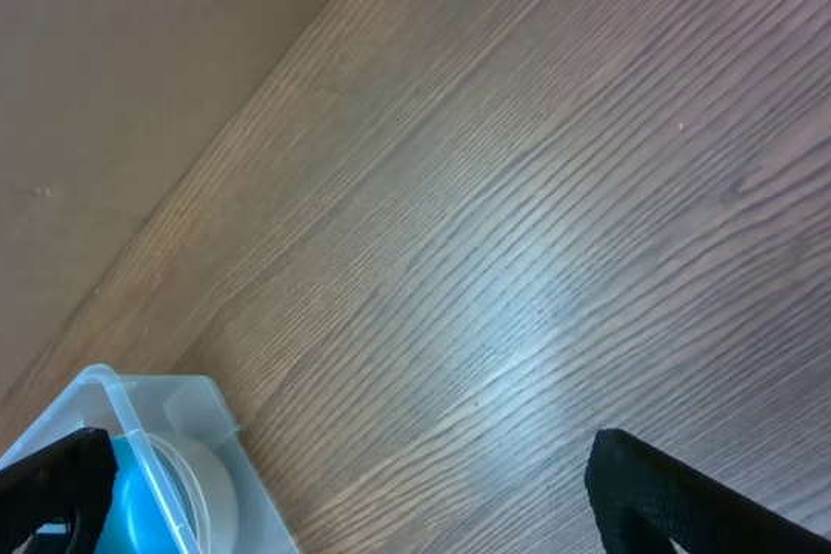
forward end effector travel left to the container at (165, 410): 32.0 cm.
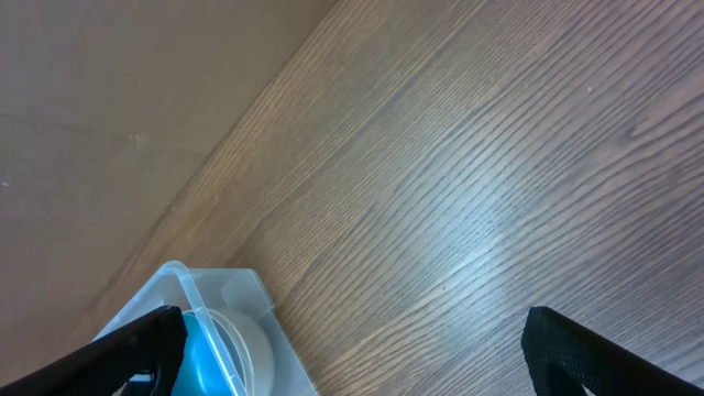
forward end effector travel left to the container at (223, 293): 31.9 cm.
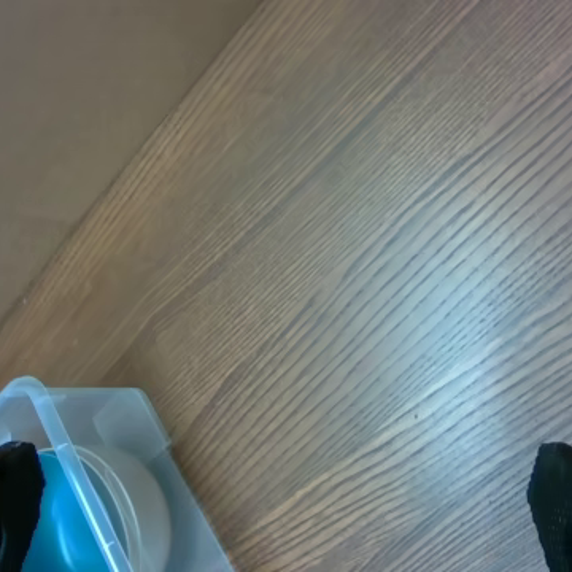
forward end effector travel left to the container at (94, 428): 30.6 cm.
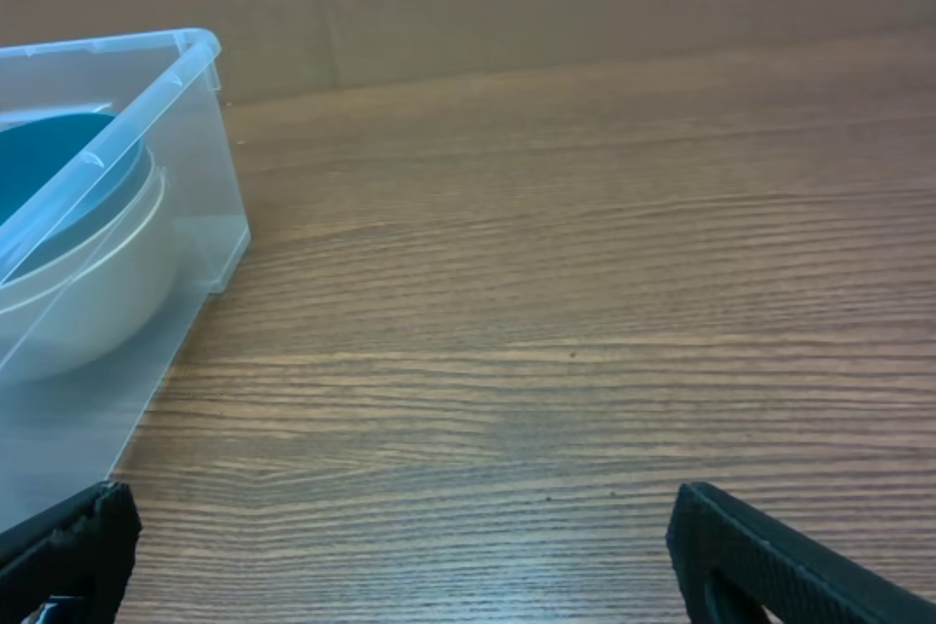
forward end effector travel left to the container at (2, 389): 10.7 cm.
